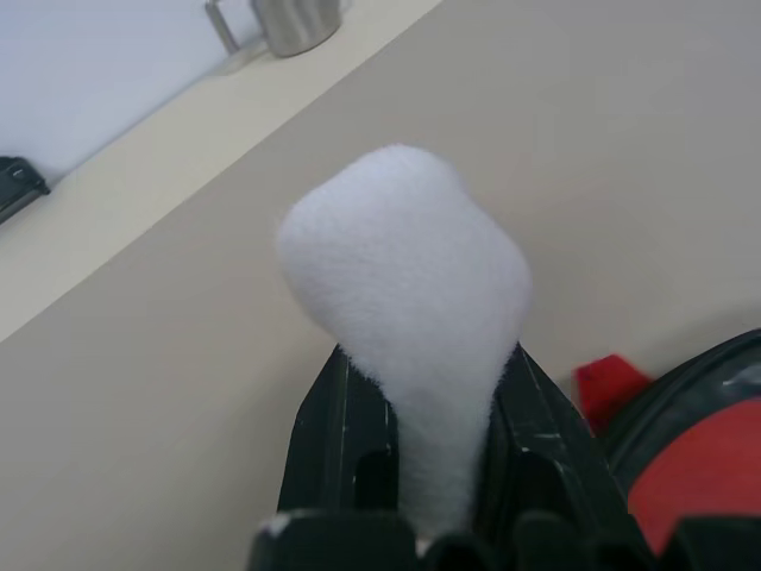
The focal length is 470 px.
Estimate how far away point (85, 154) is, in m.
0.467
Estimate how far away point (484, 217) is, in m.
0.074
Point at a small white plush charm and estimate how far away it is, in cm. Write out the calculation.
Pixel: (395, 261)
Edges: (359, 369), (530, 285)
Apparent size = sqrt((530 - 359)^2 + (369 - 285)^2) = 191 px
True size ≈ 2.8 cm
Distance = focal length * true size / apparent size = 470 * 2.8 / 191 = 6.9 cm
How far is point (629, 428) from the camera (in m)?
0.129
